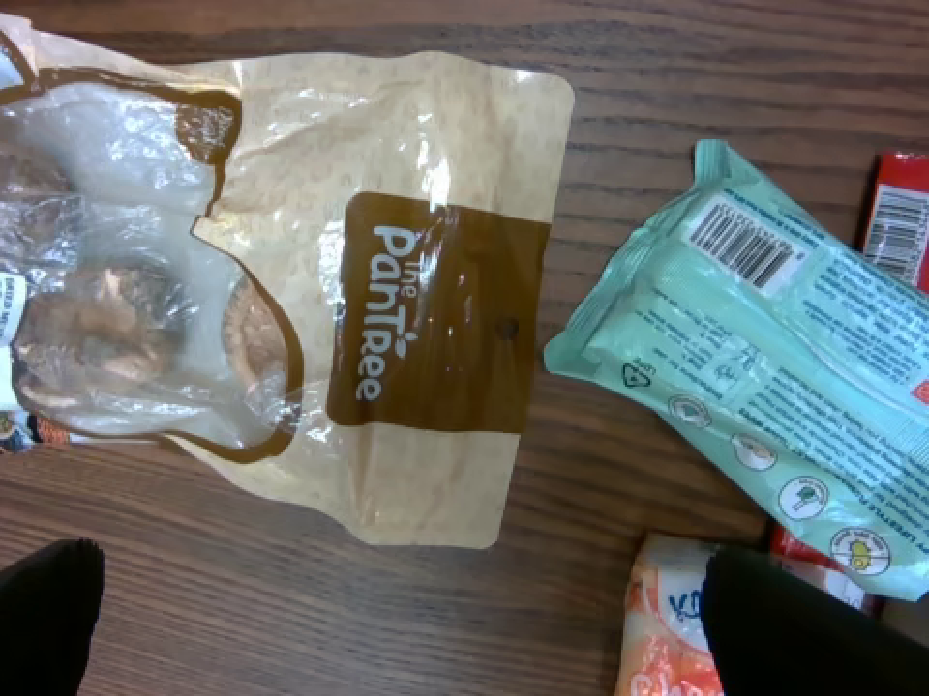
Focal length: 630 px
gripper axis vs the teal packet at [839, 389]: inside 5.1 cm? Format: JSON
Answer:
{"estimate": false}
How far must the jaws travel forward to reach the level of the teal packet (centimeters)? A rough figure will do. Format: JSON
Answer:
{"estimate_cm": 8}
